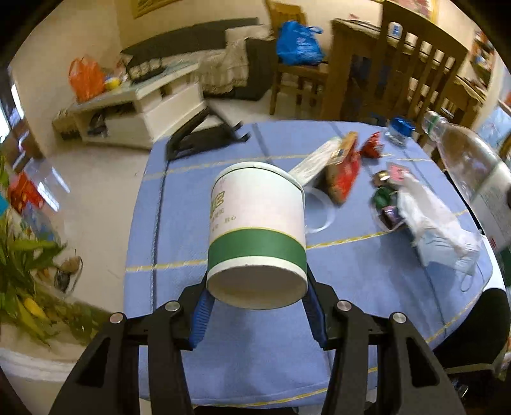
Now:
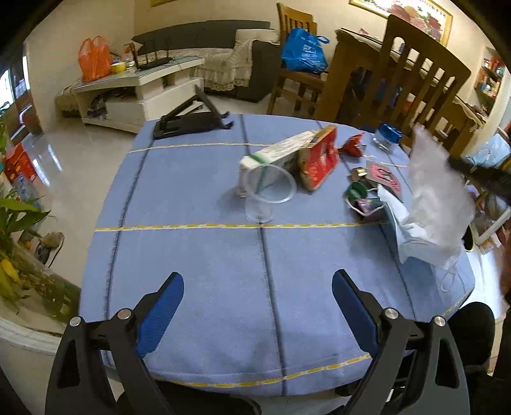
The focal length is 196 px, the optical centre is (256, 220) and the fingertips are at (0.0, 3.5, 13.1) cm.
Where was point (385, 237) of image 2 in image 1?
[411, 242]
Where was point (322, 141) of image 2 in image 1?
[347, 153]
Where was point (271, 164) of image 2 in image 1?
[305, 186]
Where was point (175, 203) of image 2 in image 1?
[208, 233]
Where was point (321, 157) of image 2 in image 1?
[345, 167]
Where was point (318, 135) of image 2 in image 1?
[342, 146]
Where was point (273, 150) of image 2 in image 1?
[304, 169]
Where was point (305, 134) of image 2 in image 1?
[328, 145]
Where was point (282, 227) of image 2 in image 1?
[320, 247]
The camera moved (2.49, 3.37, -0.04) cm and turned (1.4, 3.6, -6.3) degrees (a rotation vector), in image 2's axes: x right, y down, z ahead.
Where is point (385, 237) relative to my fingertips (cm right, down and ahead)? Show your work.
Same point in image 1: (411, 242)
Lens distortion: too large to triangulate
Estimated depth ≈ 22.1 cm
Right of the camera ≈ 17.2 cm
Down from the camera ≈ 2.3 cm
From the fingertips = (right, down, depth) - fingertips = (17.2, 2.3, 22.1) - (0.0, 3.5, 13.1) = (17.2, -1.2, 9.0) cm
Between the fingers? no
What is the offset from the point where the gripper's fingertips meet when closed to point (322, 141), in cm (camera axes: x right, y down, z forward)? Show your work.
Same point in image 1: (347, 153)
Lens distortion: large, but it mostly cancels out here
Corrected for the turn = (347, 153) rotated by (-1.4, -3.6, 6.3) degrees = (338, 169)
Parallax in y = 169 - 141 = 28 px
Pixels from centre = 169 - 220 = -51 px
Depth = (focal length × move down - pixels from centre × move ahead) / parallax = (196 × 3.37 - (-51) × (-0.04)) / 28 = (660.52 - 2.04) / 28 = 658.48 / 28 = 23.5 cm
Right of the camera ≈ 8.6 cm
Down from the camera ≈ -10.4 cm
From the fingertips = (right, down, depth) - fingertips = (8.6, -10.4, 23.5) - (0.0, 3.5, 13.1) = (8.6, -13.9, 10.4) cm
Between the fingers? no
